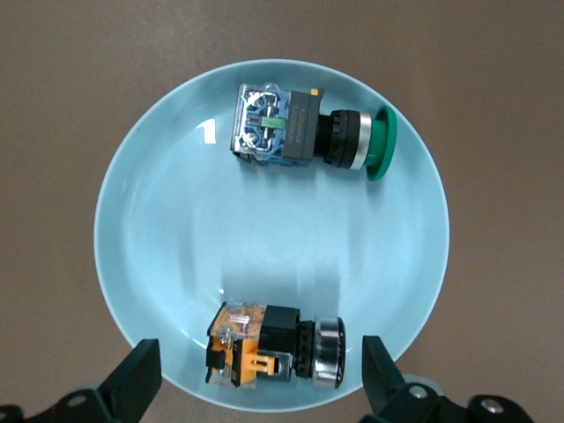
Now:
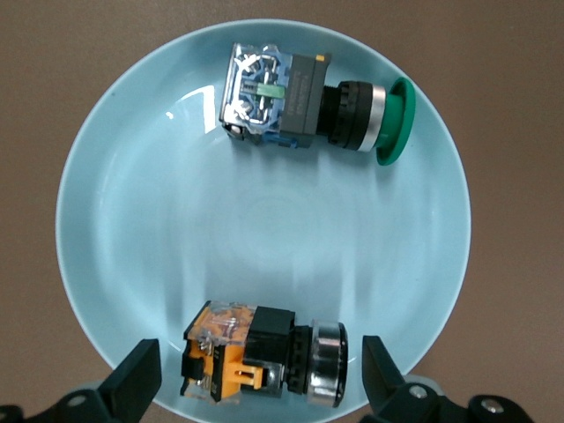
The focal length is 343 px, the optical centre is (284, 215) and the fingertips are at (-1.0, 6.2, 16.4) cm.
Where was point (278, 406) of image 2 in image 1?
[288, 389]
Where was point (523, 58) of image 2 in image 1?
[493, 79]
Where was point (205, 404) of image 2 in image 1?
[227, 389]
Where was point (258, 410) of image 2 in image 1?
[271, 393]
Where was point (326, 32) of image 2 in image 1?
[319, 68]
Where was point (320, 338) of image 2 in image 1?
[322, 331]
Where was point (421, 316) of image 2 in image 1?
[409, 308]
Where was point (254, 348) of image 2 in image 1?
[267, 341]
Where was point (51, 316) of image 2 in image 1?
[90, 319]
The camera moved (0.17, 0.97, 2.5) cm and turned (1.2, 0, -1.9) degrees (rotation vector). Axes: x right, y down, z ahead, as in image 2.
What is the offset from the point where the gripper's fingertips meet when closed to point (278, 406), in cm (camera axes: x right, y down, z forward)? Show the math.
Match in image 1: (288, 389)
Lens distortion: small
Without the rotation = (288, 389) rotated by (-1.2, 0, 1.9) degrees = (282, 398)
Parallax in y = 398 - 406 = -8 px, too small to triangulate
Estimated depth ≈ 16.2 cm
Right of the camera = (x - centre x) * depth / focal length = (278 - 284) * 16.2 / 343 = -0.3 cm
Down from the camera = (y - centre y) * depth / focal length = (406 - 215) * 16.2 / 343 = 9.0 cm
Offset = (right, down, depth) - fingertips = (-0.3, 9.0, 16.2) - (-1.0, 6.2, 16.4) = (0.7, 2.8, -0.2) cm
Would closing now pinch that exact spot? no
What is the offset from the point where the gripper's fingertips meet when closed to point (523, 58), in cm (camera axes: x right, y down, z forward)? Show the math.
Match in image 1: (493, 79)
Lens distortion: small
Without the rotation = (493, 79) rotated by (-1.2, 0, 1.9) degrees = (496, 94)
Parallax in y = 94 - 58 = 36 px
Pixels from centre = 94 - 215 = -121 px
Depth = (focal length * move down - pixels from centre * move ahead) / parallax = (343 * 0.97 - (-121) * 2.5) / 36 = (332.71 - (-302.5)) / 36 = 635.21 / 36 = 17.6 cm
Right of the camera = (x - centre x) * depth / focal length = (523 - 284) * 17.6 / 343 = 12.3 cm
Down from the camera = (y - centre y) * depth / focal length = (58 - 215) * 17.6 / 343 = -8.1 cm
Offset = (right, down, depth) - fingertips = (12.3, -8.1, 17.6) - (-1.0, 6.2, 16.4) = (13.3, -14.3, 1.2) cm
Would closing now pinch that exact spot? no
